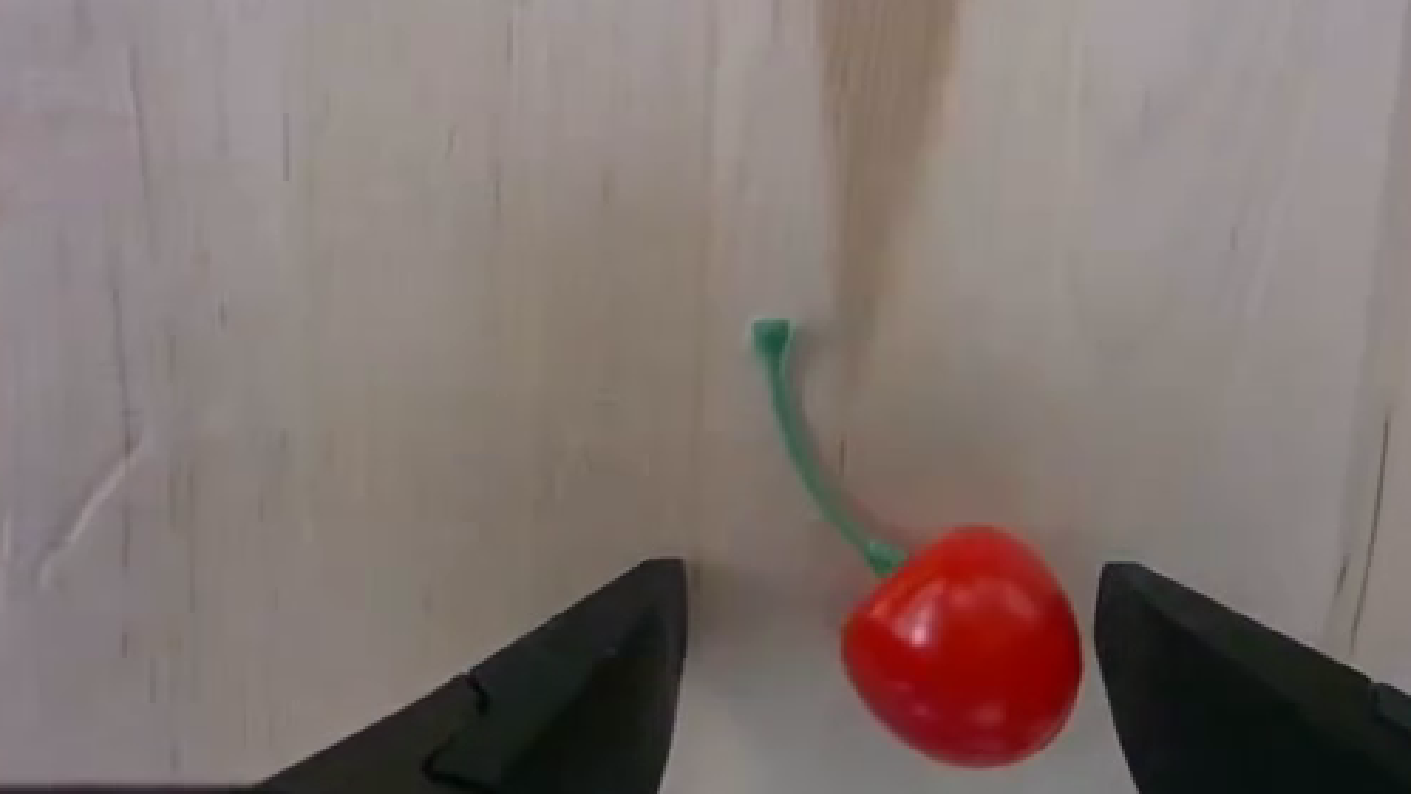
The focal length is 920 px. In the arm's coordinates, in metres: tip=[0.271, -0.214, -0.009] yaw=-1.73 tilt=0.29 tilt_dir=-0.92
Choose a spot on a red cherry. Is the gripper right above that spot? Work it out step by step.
Red cherry: at (961, 636)
Going straight down, the gripper lands at: (911, 612)
Offset right in the image ≈ 0.002 m
Offset up in the image ≈ 0.001 m
Image right, in the arm's axes = (cos(yaw), sin(yaw)) = (cos(-1.73), sin(-1.73)) = (-0.159, -0.987)
Image up, in the arm's axes = (-sin(yaw), cos(yaw)) = (0.987, -0.159)
Move = offset right * image right + offset up * image up = 0.002 * (-0.159, -0.987) + 0.001 * (0.987, -0.159) = (0.001, -0.002) m
Goal = tip + move = (0.271, -0.214) + (0.001, -0.002) = (0.272, -0.216) m
Length of the move = sqrt(0.001^2 + (-0.002)^2) = 0.002 m
Lined up (within 0.02 m)? 0.002 < 0.02, so yes
